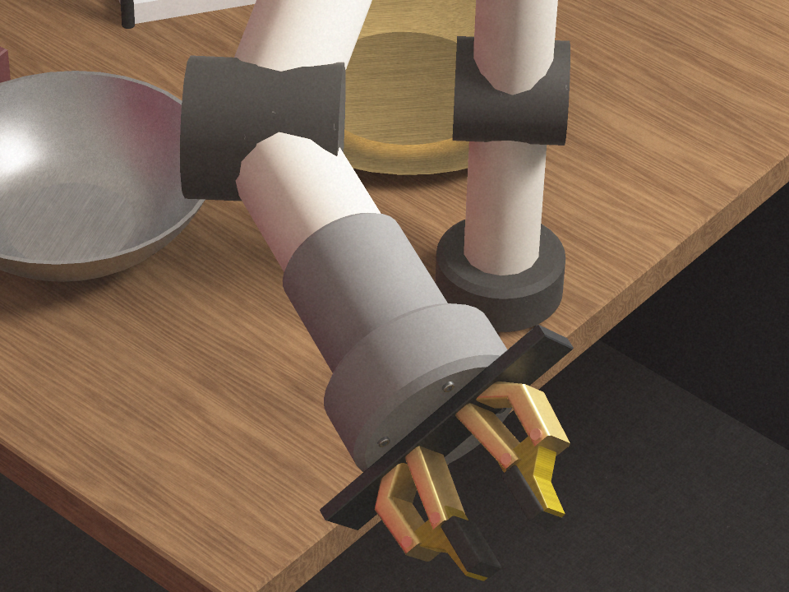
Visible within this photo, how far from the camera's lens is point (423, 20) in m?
1.854

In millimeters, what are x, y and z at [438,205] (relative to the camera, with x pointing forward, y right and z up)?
(1722, 28, 57)

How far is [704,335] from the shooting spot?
100.25 inches

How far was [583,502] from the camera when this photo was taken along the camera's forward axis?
2.495 metres

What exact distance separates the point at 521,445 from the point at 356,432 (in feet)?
0.210

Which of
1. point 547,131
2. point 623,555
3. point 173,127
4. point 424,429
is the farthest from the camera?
point 623,555

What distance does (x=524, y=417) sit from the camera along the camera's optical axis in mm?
1028

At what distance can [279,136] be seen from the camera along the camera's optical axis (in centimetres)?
110.7

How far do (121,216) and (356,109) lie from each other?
183 mm

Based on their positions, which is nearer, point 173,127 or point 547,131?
point 547,131

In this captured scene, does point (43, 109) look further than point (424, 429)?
Yes

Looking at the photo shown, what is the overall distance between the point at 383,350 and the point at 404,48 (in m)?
0.823

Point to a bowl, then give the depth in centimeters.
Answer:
(87, 174), 173.0 centimeters

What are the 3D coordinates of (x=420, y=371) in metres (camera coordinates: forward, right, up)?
(1.028, 0.010, -0.028)

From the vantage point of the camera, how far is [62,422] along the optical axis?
1574 millimetres

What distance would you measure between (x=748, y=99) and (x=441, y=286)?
29.6 cm

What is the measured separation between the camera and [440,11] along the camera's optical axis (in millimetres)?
1857

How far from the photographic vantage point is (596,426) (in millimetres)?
2568
